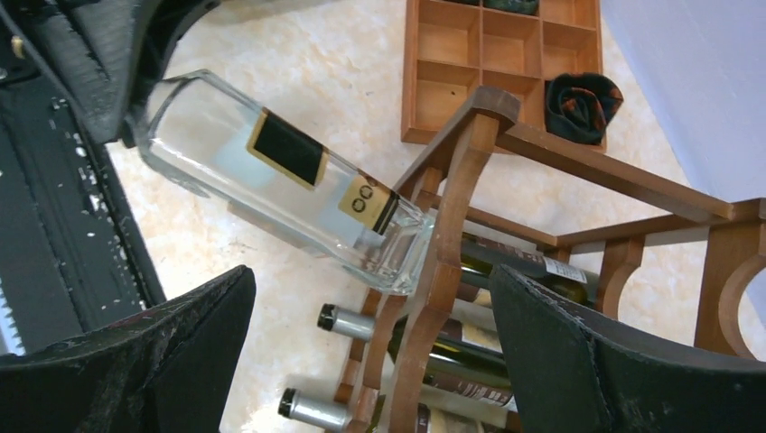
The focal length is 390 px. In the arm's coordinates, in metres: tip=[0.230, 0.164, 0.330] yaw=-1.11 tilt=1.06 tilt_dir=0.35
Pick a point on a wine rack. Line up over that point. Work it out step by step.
Wine rack: pixel (482, 126)
Spot straight below the gripper: (325, 286)
Gap right in the image ≈ 0.075 m
Gap up in the image ≈ 0.090 m
Image right, in the arm's axes = (cos(yaw), sin(yaw)) = (cos(-1.11), sin(-1.11)) = (0.445, -0.896)
Image up, in the arm's axes = (-sin(yaw), cos(yaw)) = (0.896, 0.445)
Move = gap right × image right + gap up × image up = 0.075 × (0.445, -0.896) + 0.090 × (0.896, 0.445) = (0.114, -0.027) m
Target = tip + move = (0.230, 0.164) + (0.114, -0.027) = (0.344, 0.137) m
Length of the move = √(0.114² + (-0.027)²) = 0.117 m
Lined up before moving (within 0.02 m)? 0.117 ≥ 0.02, so no
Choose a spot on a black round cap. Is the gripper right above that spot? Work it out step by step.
Black round cap: pixel (325, 322)
Spot straight below the gripper: (325, 286)
Gap right in the image ≈ 0.000 m
Gap up in the image ≈ -0.039 m
Image right, in the arm's axes = (cos(yaw), sin(yaw)) = (cos(-1.11), sin(-1.11)) = (0.445, -0.896)
Image up, in the arm's axes = (-sin(yaw), cos(yaw)) = (0.896, 0.445)
Move = gap right × image right + gap up × image up = 0.000 × (0.445, -0.896) + (-0.039) × (0.896, 0.445) = (-0.035, -0.017) m
Target = tip + move = (0.230, 0.164) + (-0.035, -0.017) = (0.195, 0.147) m
Length of the move = √((-0.035)² + (-0.017)²) = 0.039 m
Lined up (within 0.02 m)? 0.039 ≥ 0.02, so no
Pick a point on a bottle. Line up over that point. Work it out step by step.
Bottle: pixel (466, 372)
Spot straight below the gripper: (325, 286)
Gap right in the image ≈ 0.142 m
Gap up in the image ≈ -0.087 m
Image right, in the arm's axes = (cos(yaw), sin(yaw)) = (cos(-1.11), sin(-1.11)) = (0.445, -0.896)
Image up, in the arm's axes = (-sin(yaw), cos(yaw)) = (0.896, 0.445)
Move = gap right × image right + gap up × image up = 0.142 × (0.445, -0.896) + (-0.087) × (0.896, 0.445) = (-0.015, -0.166) m
Target = tip + move = (0.230, 0.164) + (-0.015, -0.166) = (0.215, -0.002) m
Length of the move = √((-0.015)² + (-0.166)²) = 0.167 m
Lined up before moving (within 0.02 m)? 0.167 ≥ 0.02, so no
